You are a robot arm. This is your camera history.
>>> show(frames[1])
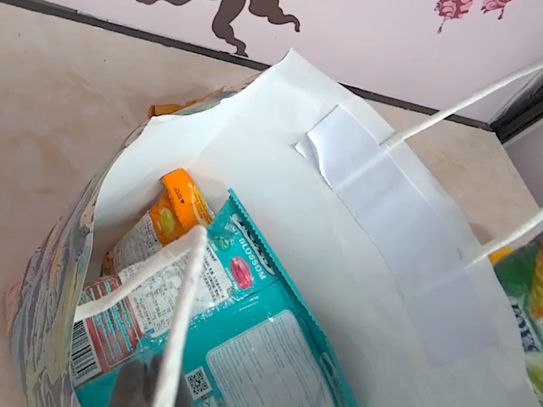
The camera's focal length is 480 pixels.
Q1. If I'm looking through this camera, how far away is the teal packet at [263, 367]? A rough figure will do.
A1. 0.29m

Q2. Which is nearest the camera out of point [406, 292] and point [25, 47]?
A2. point [406, 292]

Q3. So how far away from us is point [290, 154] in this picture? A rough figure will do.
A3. 0.30m

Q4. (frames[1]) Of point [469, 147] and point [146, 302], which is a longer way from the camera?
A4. point [469, 147]

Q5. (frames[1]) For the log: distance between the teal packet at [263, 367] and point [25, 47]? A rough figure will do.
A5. 0.41m

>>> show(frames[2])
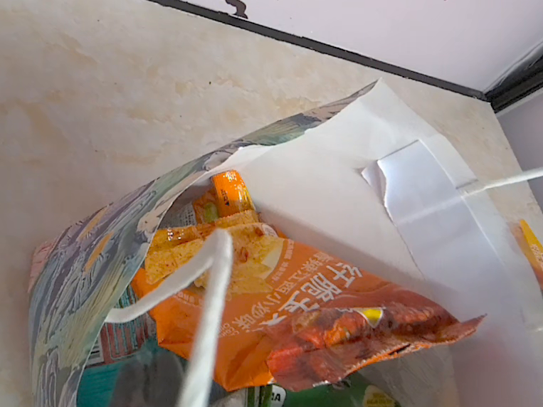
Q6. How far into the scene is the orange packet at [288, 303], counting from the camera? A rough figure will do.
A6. 0.24m

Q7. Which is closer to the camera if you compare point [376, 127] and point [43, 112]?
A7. point [376, 127]

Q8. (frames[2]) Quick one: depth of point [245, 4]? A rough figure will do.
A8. 0.67m

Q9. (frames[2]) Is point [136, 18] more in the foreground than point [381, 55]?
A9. yes

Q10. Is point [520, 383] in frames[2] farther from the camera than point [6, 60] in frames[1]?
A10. no

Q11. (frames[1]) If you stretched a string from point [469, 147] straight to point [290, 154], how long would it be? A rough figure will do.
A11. 0.68m

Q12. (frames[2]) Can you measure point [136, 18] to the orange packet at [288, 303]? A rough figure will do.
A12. 0.42m

